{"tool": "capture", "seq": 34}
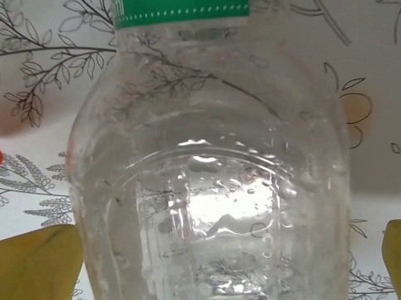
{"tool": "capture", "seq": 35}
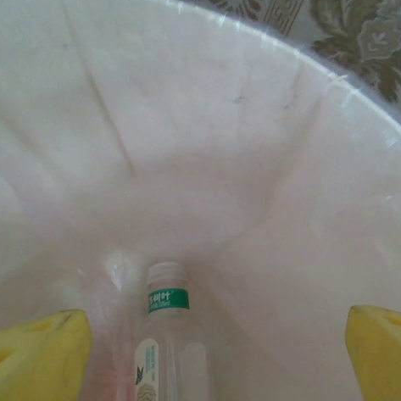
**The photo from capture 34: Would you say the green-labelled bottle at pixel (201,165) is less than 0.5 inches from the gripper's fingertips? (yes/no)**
No.

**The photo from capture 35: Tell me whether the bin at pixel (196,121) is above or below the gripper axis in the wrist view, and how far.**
1.5 inches up.

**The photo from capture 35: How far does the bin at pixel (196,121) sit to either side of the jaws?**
0.4 inches to the left.

